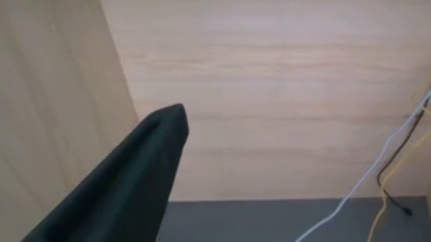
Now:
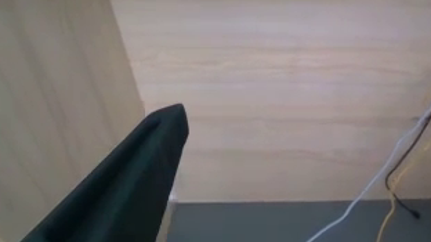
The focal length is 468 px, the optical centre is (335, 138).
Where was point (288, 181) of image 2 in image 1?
[279, 179]
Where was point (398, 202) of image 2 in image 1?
[390, 200]
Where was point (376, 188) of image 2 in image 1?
[367, 186]
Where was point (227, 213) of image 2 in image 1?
[219, 211]
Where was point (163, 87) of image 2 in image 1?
[154, 86]
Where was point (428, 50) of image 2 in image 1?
[418, 47]
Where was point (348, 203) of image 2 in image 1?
[339, 201]
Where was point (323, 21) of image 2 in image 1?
[313, 19]
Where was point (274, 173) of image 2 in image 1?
[265, 171]
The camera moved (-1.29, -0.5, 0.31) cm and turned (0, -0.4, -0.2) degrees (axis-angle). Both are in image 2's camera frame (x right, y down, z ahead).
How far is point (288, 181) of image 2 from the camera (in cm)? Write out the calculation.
Match in image 1: (279, 179)
Lens distortion: small
Corrected for the turn = (279, 179) rotated by (0, 0.4, 0.2) degrees = (282, 179)
Parallax in x = 282 - 288 = -6 px, too small to triangulate
Depth ≈ 122.0 cm
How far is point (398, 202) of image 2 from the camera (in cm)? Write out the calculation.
Match in image 1: (390, 200)
Lens distortion: small
Corrected for the turn = (390, 200) rotated by (0, 0.4, 0.2) degrees = (393, 200)
Parallax in x = 393 - 398 = -5 px, too small to triangulate
Depth ≈ 128.5 cm
